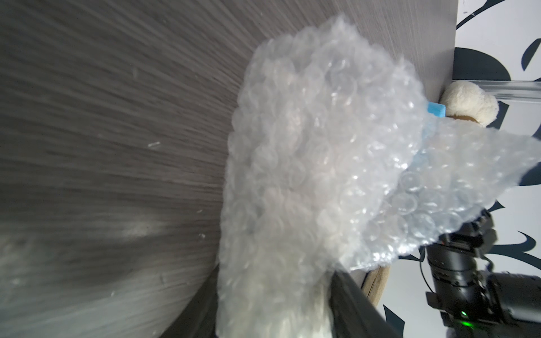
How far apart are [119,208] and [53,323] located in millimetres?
43

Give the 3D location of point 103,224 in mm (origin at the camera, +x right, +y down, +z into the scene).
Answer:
(-62, 21, 69)

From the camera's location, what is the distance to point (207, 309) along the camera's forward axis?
6.6 centimetres

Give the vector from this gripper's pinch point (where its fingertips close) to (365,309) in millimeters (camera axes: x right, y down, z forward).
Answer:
(32, -4, -30)

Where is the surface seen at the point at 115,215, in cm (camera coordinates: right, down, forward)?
(-5.9, 1.8, 7.1)

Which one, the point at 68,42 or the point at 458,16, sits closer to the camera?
the point at 68,42

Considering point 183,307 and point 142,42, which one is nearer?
point 142,42

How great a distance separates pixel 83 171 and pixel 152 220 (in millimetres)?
30

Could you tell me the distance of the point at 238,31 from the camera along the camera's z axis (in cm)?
7.8

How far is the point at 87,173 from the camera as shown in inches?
2.43

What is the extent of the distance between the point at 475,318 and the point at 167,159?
42.1 centimetres

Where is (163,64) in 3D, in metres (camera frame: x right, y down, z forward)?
(-0.038, -0.033, 0.066)

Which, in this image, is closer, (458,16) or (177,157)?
(177,157)

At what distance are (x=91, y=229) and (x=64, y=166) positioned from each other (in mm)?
23

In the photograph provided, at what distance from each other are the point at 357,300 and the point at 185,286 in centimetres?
8.7

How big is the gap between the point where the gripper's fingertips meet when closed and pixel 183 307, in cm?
5.7

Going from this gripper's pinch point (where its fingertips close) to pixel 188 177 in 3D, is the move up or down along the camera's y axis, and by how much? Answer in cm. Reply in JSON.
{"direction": "up", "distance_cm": 4.5}

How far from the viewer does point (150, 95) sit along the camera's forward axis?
0.066m

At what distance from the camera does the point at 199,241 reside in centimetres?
10.0

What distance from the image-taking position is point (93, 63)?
0.055m

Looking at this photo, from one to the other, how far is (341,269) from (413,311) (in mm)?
621

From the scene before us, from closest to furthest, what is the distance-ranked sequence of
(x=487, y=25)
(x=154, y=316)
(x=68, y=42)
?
(x=68, y=42) → (x=154, y=316) → (x=487, y=25)

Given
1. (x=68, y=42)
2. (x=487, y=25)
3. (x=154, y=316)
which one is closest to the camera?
(x=68, y=42)

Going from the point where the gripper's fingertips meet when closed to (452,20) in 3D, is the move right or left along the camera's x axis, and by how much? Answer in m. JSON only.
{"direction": "right", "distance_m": 0.329}

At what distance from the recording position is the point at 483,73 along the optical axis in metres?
0.433

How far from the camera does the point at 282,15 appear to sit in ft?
0.279

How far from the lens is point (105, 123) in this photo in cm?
6.1
